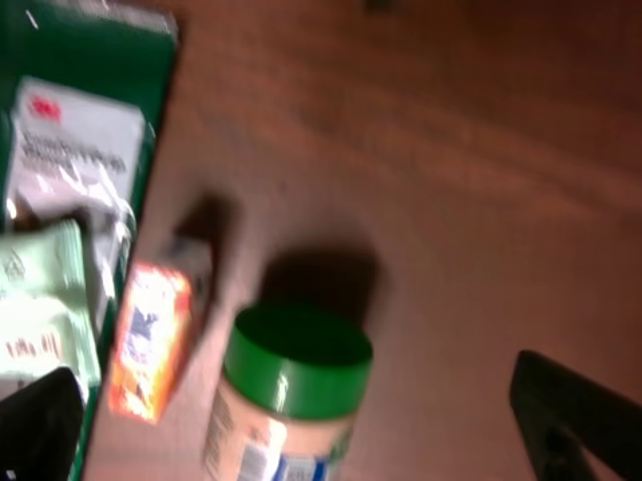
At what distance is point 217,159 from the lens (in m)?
0.215

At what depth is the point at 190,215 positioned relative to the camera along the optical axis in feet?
0.725

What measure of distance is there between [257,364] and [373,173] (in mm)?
107

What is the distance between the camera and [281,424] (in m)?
0.173

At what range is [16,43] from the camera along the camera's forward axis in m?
0.192

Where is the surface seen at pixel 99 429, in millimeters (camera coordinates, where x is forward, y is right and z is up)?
(250, -133, -114)

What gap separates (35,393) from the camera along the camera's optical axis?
0.076 metres

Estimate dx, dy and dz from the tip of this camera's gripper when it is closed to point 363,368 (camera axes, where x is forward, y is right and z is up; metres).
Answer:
(0.091, 0.026, -0.020)

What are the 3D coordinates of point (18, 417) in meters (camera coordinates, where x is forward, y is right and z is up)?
(0.070, -0.052, -0.031)

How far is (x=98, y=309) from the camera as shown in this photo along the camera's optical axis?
222 mm

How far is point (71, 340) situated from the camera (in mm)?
213

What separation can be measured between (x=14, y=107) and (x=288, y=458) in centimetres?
20.4

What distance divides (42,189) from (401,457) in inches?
9.54

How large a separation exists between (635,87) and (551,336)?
0.409ft

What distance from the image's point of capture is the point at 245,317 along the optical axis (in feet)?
0.636

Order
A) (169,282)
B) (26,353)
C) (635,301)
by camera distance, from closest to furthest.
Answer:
(169,282)
(26,353)
(635,301)

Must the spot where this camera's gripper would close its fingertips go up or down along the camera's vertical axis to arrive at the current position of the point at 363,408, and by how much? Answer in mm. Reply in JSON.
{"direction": "down", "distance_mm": 59}

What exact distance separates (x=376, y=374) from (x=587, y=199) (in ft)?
0.449

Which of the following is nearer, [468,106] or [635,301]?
[468,106]

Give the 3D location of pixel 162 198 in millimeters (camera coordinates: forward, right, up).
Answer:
(219, -82, 22)

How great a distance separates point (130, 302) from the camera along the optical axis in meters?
0.177

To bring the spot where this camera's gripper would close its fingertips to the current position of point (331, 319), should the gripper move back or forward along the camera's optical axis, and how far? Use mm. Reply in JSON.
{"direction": "forward", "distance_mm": 119}

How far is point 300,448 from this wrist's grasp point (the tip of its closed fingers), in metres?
0.095

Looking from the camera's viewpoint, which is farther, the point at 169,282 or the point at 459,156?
the point at 459,156

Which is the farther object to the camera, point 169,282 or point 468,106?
point 468,106

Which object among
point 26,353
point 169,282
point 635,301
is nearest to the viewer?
point 169,282
